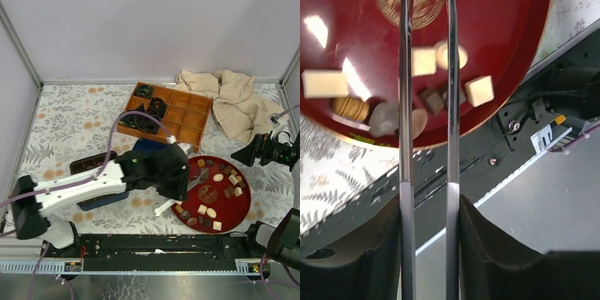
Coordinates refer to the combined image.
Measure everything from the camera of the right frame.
<question>Ignoring left-right and up-down, how far ahead of the fingers along the approach axis is the plate at column 496, row 40? Answer in cm. A rough figure will do. Say it as you would aloud.</question>
<answer>Twenty-three centimetres.</answer>
<question>Work out how far left or right the plate at column 496, row 40 is from the claw. Answer in cm. A rough figure will do. Say it as you would aloud.</question>
<answer>Seven centimetres to the right.</answer>
